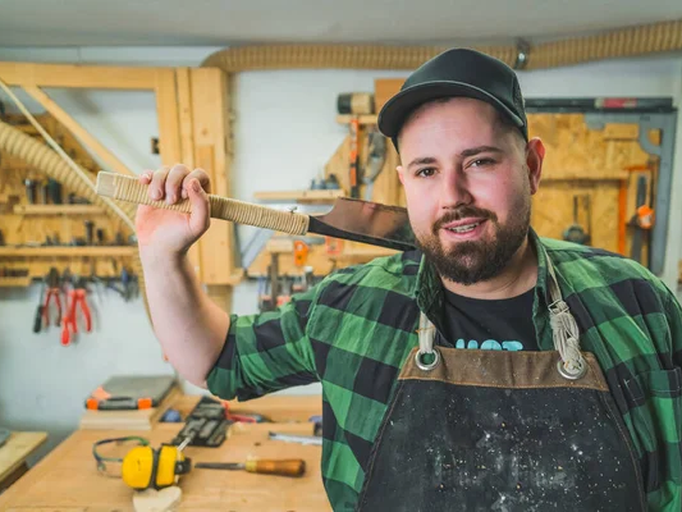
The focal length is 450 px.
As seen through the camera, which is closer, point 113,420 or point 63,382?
point 113,420

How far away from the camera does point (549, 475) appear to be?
2.65 feet

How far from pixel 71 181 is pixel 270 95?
1028 millimetres

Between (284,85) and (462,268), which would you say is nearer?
(462,268)

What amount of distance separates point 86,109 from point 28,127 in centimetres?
27

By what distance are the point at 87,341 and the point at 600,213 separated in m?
2.83

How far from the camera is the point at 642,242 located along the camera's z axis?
2240mm

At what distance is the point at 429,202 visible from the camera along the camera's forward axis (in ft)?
3.01

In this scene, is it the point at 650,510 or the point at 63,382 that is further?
the point at 63,382

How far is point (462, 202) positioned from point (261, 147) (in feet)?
5.52

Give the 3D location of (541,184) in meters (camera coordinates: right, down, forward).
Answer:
(1.02, -0.36, 2.24)

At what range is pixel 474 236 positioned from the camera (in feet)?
2.92

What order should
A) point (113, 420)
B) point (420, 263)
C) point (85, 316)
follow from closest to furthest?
point (420, 263) < point (113, 420) < point (85, 316)

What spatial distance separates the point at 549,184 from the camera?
2.24m

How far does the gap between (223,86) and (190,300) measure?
150cm

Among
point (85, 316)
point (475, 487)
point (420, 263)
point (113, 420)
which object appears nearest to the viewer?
point (475, 487)

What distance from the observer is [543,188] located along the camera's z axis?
2243 millimetres

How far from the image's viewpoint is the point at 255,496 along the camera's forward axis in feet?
5.13

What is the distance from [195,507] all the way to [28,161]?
5.60ft

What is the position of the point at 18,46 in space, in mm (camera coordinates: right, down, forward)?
(-1623, -1055, 2329)

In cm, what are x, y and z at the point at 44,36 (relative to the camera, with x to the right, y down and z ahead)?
(-139, -103, 216)

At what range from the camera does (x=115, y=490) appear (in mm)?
1618

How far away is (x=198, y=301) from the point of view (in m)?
1.04
